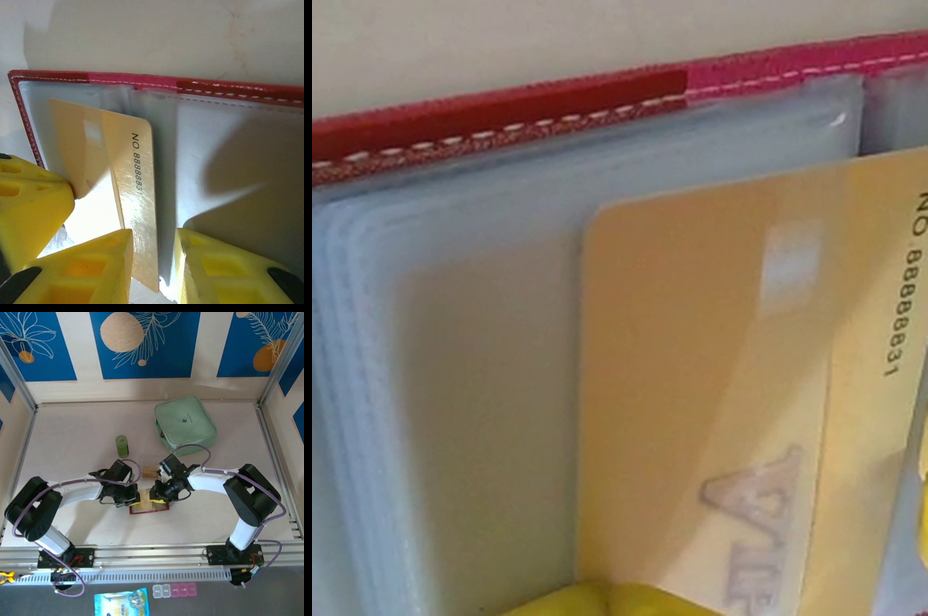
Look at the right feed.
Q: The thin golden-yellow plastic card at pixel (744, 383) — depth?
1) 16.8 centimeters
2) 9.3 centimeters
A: 2) 9.3 centimeters
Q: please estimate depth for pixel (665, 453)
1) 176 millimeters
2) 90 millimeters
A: 2) 90 millimeters
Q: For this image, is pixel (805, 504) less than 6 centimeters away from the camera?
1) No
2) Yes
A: 1) No
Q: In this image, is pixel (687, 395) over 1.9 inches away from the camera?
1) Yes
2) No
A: 1) Yes
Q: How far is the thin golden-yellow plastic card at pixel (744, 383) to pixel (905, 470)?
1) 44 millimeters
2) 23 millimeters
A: 1) 44 millimeters
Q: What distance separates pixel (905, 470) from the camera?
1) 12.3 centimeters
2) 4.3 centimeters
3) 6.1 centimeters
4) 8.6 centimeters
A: 1) 12.3 centimeters
